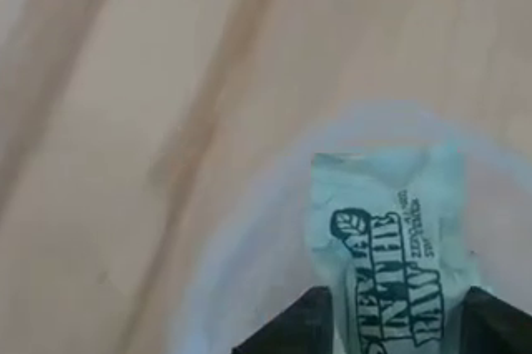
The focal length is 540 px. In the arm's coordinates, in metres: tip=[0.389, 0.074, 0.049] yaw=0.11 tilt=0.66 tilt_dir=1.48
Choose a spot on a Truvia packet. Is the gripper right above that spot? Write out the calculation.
Truvia packet: pixel (398, 288)
Where the gripper would land: (392, 310)
Offset right in the picture ≈ 0.000 m
Offset up in the picture ≈ 0.004 m
Picture right, in the arm's axes = (cos(yaw), sin(yaw)) = (cos(0.11), sin(0.11)) = (0.994, 0.110)
Picture up, in the arm's axes = (-sin(yaw), cos(yaw)) = (-0.110, 0.994)
Move = offset right × picture right + offset up × picture up = 0.000 × (0.994, 0.110) + 0.004 × (-0.110, 0.994) = (0.000, 0.004) m
New position = tip + move = (0.389, 0.074) + (0.000, 0.004) = (0.389, 0.078) m
Length of the move = √(0.000² + 0.004²) = 0.004 m
Lined up (within 0.02 m)? 0.004 < 0.02, so yes
